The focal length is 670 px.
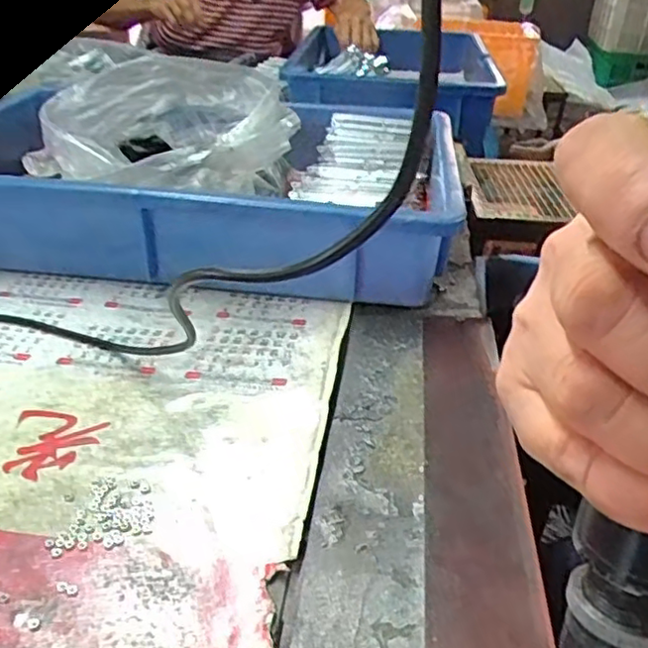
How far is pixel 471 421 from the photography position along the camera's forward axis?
0.374m

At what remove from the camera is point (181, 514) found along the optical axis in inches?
12.34

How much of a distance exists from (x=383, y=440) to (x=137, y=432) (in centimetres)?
13.3

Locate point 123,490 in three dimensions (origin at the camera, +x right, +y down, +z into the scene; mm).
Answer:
(-97, 81, 323)

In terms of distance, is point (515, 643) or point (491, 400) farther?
point (491, 400)

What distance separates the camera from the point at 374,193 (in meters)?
0.596

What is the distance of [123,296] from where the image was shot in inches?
18.98

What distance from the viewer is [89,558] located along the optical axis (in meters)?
0.290

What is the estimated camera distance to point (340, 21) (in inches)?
45.40

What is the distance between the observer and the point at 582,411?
0.494 ft

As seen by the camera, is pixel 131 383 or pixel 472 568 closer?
pixel 472 568

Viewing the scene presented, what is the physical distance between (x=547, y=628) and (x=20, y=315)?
1.227 feet

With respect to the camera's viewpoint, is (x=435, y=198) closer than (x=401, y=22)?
Yes

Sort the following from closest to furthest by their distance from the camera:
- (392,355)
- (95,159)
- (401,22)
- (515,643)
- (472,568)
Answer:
(515,643) < (472,568) < (392,355) < (95,159) < (401,22)

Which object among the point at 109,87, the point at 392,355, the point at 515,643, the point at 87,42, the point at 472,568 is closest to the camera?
the point at 515,643

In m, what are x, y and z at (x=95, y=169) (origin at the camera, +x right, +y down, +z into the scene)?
(-0.166, -0.112, 0.484)

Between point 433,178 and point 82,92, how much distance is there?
0.304 meters

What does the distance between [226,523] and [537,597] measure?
5.46 inches

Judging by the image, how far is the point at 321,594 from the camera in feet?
0.922

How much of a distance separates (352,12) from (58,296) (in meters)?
0.933

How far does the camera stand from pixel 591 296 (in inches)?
5.61

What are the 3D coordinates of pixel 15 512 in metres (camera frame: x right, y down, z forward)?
(-0.144, 0.088, 0.311)

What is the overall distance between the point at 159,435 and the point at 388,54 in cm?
94.8
